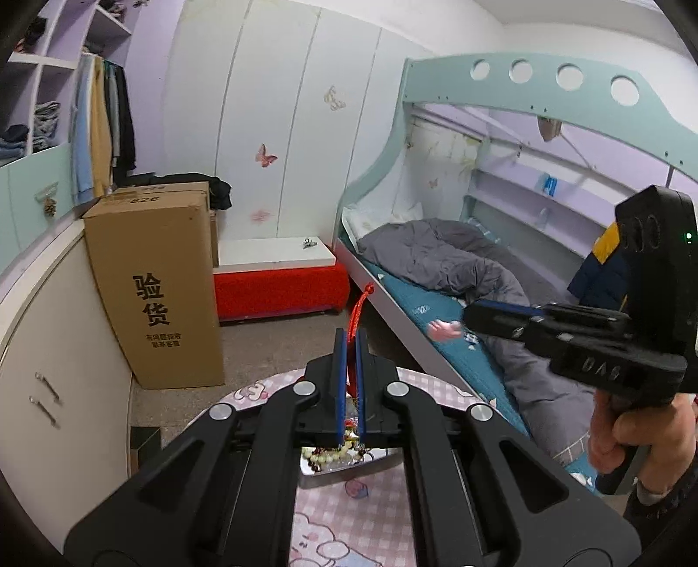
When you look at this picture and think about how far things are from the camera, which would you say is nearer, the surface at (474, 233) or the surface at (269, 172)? surface at (269, 172)
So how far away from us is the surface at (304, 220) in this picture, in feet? 5.3
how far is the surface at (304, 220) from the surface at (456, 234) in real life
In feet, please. 3.1
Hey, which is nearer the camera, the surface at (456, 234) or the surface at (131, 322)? surface at (131, 322)
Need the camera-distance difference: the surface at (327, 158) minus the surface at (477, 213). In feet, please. -2.0
